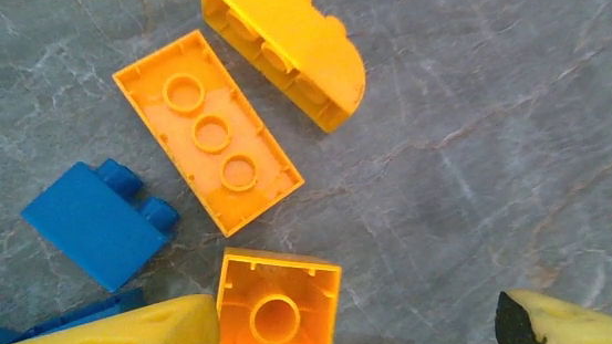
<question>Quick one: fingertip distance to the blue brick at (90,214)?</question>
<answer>7.5cm</answer>
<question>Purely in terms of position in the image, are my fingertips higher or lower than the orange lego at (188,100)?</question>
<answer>lower</answer>
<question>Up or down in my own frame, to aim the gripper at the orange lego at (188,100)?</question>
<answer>up</answer>
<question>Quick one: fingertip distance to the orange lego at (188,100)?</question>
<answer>9.4cm</answer>
